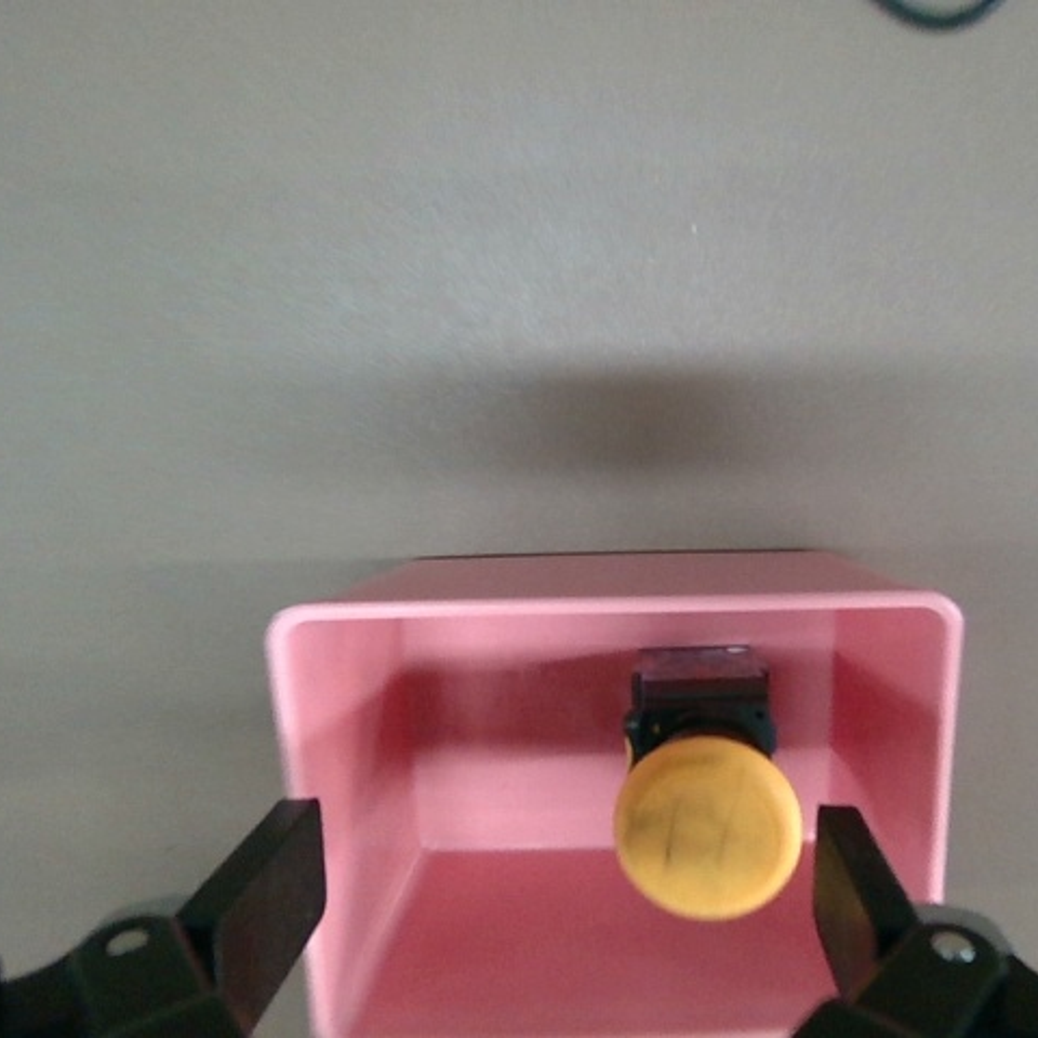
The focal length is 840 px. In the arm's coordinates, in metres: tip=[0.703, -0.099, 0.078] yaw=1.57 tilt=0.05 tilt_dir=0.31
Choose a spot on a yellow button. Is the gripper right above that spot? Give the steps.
Yellow button: pixel (710, 827)
Spot straight below the gripper: (589, 673)
Offset right in the picture ≈ 0.026 m
Offset up in the picture ≈ -0.004 m
Picture right, in the arm's axes = (cos(yaw), sin(yaw)) = (cos(1.57), sin(1.57)) = (0.001, 1.000)
Picture up, in the arm's axes = (-sin(yaw), cos(yaw)) = (-1.000, 0.001)
Move = offset right · picture right + offset up · picture up = 0.026 · (0.001, 1.000) + (-0.004) · (-1.000, 0.001) = (0.004, 0.026) m
Target = tip + move = (0.703, -0.099) + (0.004, 0.026) = (0.707, -0.073) m
Distance to move = √(0.004² + 0.026²) = 0.026 m
Lined up (within 0.02 m)? 0.026 ≥ 0.02, so no
